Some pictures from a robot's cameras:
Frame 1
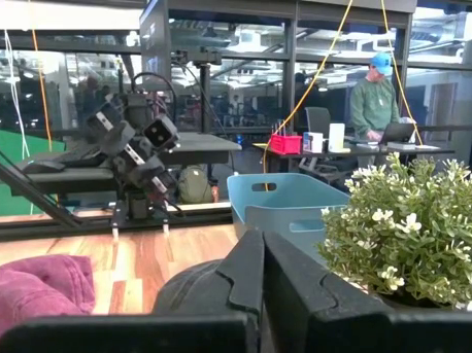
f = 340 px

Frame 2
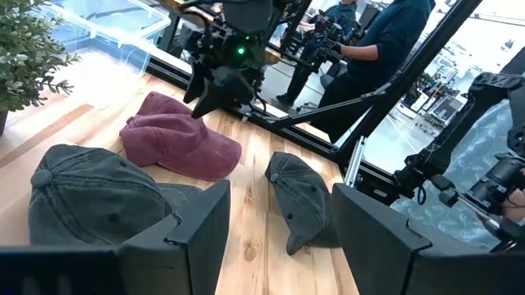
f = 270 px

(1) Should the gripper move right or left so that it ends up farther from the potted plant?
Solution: right
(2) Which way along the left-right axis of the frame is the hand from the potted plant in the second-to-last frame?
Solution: left
